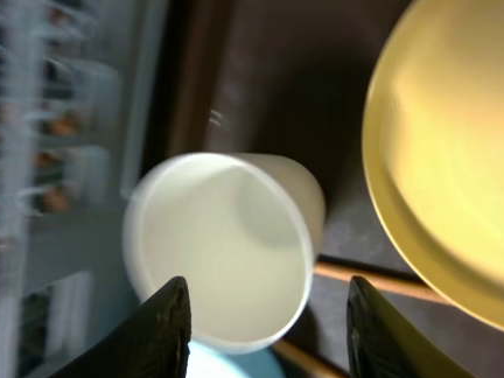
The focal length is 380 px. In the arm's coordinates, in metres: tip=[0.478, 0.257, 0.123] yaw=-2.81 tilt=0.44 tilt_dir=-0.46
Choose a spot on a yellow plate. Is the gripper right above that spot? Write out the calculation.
Yellow plate: at (502, 131)
Where the gripper would land: (333, 208)
Offset right in the image: about 0.079 m
Offset up in the image: about 0.044 m
Image right, in the arm's axes = (cos(yaw), sin(yaw)) = (cos(-2.81), sin(-2.81)) = (-0.946, -0.326)
Image up, in the arm's axes = (-sin(yaw), cos(yaw)) = (0.326, -0.946)
Move = offset right * image right + offset up * image up = 0.079 * (-0.946, -0.326) + 0.044 * (0.326, -0.946) = (-0.060, -0.067) m
Goal = tip + move = (0.478, 0.257) + (-0.060, -0.067) = (0.418, 0.190) m
Length of the move = sqrt((-0.060)^2 + (-0.067)^2) = 0.090 m
Lined up (within 0.02 m)? 0.090 >= 0.02, so no
